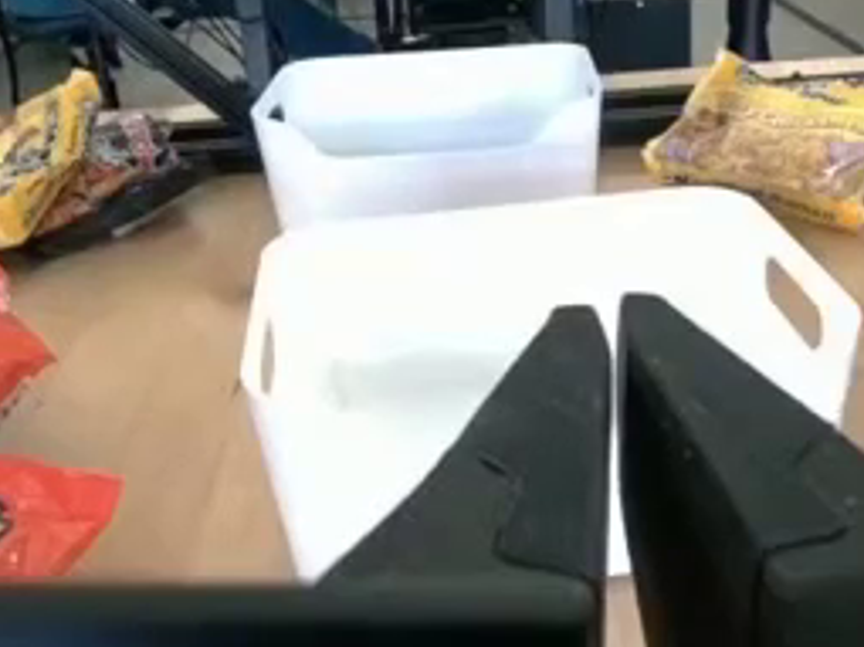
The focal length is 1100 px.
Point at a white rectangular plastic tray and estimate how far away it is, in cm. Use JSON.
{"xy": [452, 120], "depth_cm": 72.8}
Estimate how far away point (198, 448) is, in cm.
43.3
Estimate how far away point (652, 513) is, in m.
0.083
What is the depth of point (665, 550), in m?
0.080
